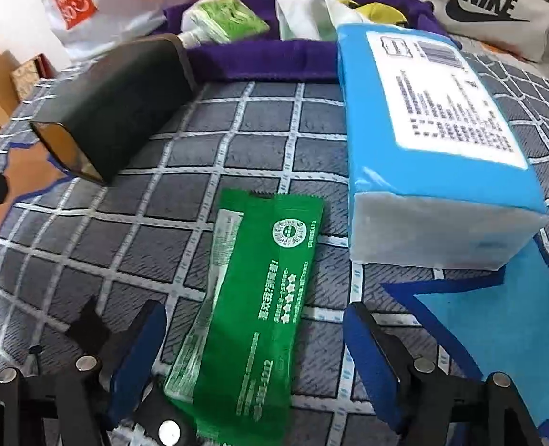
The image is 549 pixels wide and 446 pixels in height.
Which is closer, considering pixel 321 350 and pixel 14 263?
pixel 321 350

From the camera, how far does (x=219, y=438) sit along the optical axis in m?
0.10

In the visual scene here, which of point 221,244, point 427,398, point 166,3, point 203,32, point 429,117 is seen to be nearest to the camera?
point 427,398

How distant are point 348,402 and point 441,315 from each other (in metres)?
0.06

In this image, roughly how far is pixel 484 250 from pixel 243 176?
0.14 m

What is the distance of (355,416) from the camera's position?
0.10 m

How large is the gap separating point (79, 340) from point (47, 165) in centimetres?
19.0

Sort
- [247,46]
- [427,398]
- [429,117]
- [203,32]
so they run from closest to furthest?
1. [427,398]
2. [429,117]
3. [247,46]
4. [203,32]

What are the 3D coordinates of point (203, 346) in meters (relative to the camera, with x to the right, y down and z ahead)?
(-0.031, 0.054, 0.118)

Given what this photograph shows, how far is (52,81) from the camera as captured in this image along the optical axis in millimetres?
343

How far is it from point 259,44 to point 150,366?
0.23 metres

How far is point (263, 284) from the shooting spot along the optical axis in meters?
0.13

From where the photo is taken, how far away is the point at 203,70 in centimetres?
22.9

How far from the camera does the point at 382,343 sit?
0.264ft

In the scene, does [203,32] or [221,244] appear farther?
[203,32]

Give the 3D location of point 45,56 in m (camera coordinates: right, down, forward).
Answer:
(-0.629, -0.477, 0.530)

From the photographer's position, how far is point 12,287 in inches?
5.68

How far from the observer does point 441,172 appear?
0.09 meters

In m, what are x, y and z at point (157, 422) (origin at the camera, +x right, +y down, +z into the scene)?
(-0.051, 0.089, 0.101)

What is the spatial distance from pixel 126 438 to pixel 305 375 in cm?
9.1

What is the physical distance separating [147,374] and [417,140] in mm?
126

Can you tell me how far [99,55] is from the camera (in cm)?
36.0

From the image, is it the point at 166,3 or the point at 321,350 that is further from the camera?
the point at 166,3
